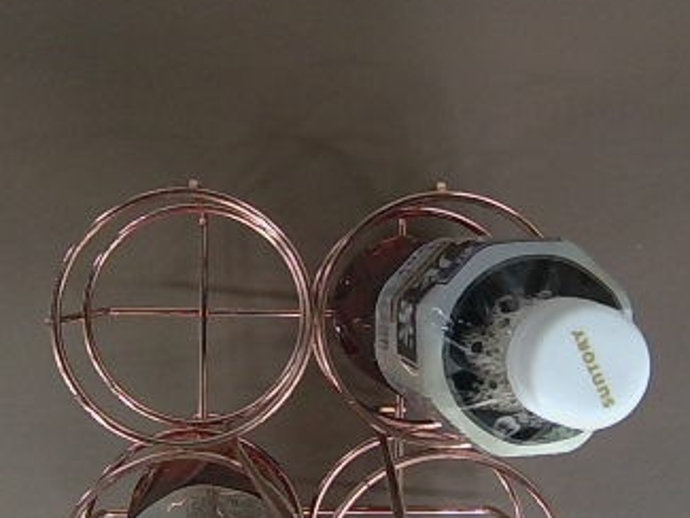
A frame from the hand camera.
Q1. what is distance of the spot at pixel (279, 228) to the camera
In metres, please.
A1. 0.449

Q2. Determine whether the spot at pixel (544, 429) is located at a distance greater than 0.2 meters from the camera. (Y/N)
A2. Y.

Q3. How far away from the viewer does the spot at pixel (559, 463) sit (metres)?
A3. 0.445

